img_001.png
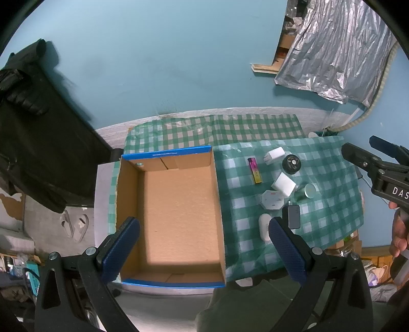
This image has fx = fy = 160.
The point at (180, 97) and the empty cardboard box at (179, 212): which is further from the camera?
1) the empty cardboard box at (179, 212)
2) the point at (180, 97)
2) the point at (180, 97)
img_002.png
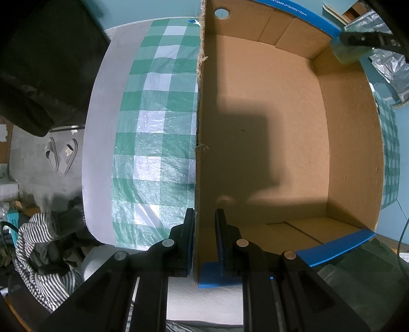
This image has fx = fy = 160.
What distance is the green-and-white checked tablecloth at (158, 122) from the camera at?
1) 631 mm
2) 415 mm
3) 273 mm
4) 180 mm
4) 180 mm
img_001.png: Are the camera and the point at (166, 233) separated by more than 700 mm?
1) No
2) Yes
1) No
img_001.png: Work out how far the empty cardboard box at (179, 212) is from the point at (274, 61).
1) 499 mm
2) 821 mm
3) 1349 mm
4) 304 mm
2) 821 mm
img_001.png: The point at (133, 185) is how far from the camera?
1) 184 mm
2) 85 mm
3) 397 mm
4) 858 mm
3) 397 mm
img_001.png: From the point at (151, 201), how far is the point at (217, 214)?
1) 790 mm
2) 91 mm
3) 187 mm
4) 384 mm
3) 187 mm
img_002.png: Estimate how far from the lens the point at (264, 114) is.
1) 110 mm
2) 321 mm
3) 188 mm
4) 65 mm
3) 188 mm
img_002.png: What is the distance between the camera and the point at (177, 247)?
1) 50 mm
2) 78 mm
2) 78 mm
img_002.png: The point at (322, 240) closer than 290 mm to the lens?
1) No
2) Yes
2) Yes
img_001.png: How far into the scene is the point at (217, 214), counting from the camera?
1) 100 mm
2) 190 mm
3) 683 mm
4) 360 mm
4) 360 mm
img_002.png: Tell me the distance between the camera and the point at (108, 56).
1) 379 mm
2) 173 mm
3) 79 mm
2) 173 mm
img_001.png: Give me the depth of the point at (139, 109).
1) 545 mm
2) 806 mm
2) 806 mm
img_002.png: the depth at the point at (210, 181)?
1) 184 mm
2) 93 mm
1) 184 mm
